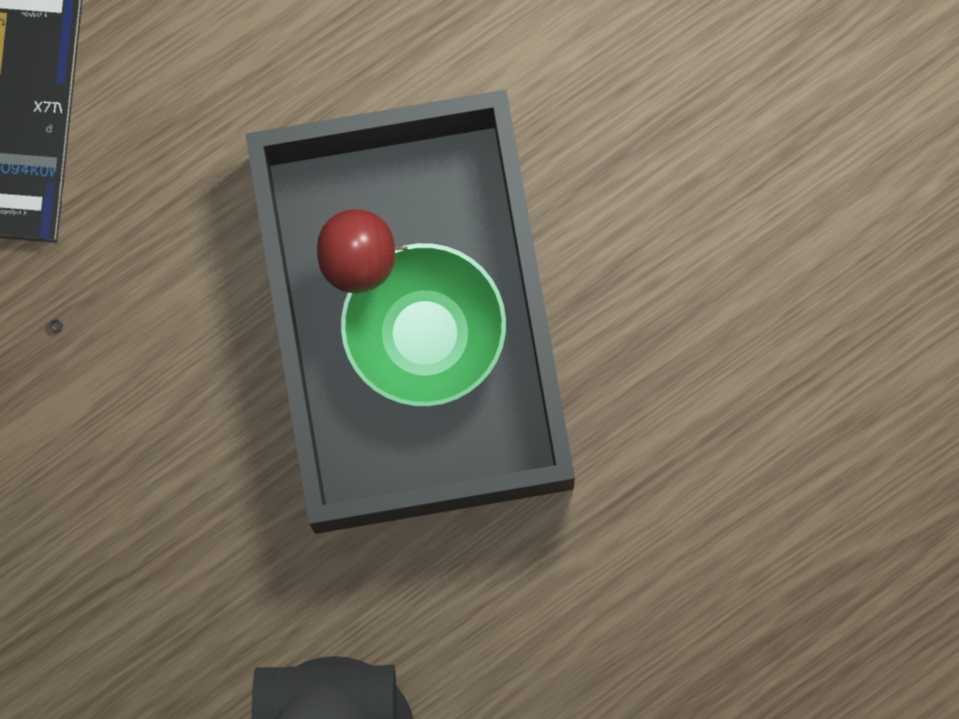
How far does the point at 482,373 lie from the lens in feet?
8.46

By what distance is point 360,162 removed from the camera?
8.677 feet

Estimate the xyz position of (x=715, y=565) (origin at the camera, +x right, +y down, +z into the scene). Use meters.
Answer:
(0.179, 0.157, 2.596)

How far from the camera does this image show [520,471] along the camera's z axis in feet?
8.55

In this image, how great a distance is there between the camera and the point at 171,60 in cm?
266.2

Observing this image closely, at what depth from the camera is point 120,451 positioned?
8.582ft

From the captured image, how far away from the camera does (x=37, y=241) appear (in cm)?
264.1

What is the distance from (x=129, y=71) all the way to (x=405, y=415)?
13.66 inches

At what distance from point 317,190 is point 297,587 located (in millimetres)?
308

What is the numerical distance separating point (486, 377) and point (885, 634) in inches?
14.19

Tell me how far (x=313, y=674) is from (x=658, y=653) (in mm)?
300

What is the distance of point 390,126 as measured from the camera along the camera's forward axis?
8.475 ft

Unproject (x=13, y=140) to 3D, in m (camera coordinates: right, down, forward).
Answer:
(-0.360, -0.169, 2.636)

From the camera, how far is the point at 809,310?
262.5 centimetres
